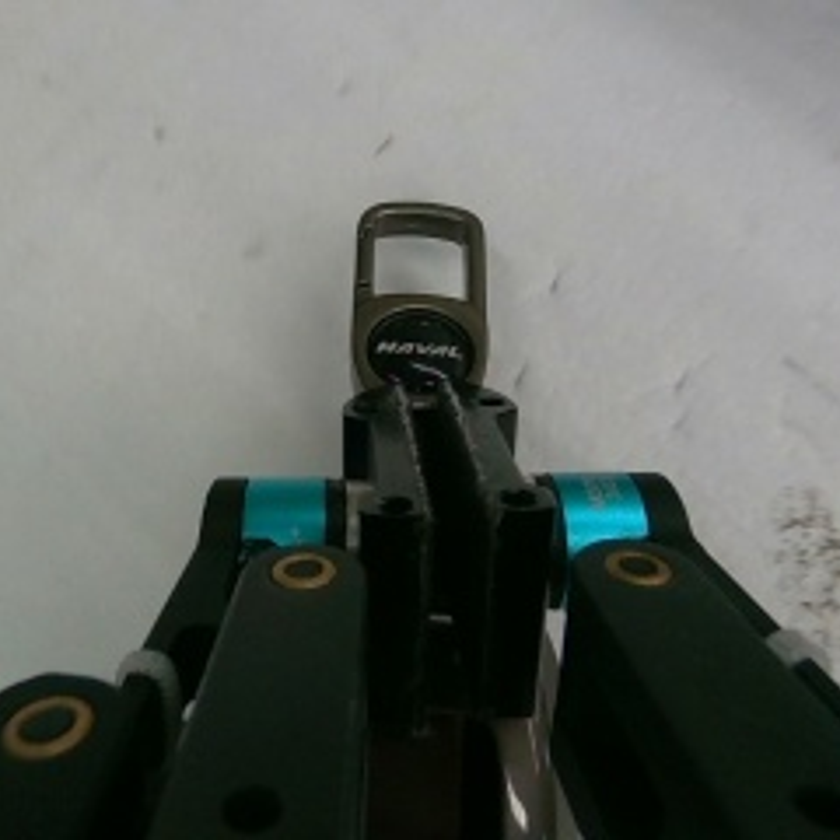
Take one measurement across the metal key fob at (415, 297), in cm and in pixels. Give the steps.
Real span ≈ 2.0 cm
Endpoints: (355, 297), (484, 297)
Span in the image = 484 - 355 = 129 px
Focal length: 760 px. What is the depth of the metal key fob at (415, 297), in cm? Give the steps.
Depth = focal length × real span / span in the image = 760 × 2.0 / 129 = 11.8 cm
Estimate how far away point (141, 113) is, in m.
0.149
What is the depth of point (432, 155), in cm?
14.5
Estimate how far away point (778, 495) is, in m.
0.130
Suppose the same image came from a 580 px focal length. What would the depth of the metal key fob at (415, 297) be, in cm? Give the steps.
Depth = focal length × real span / span in the image = 580 × 2.0 / 129 = 9.0 cm
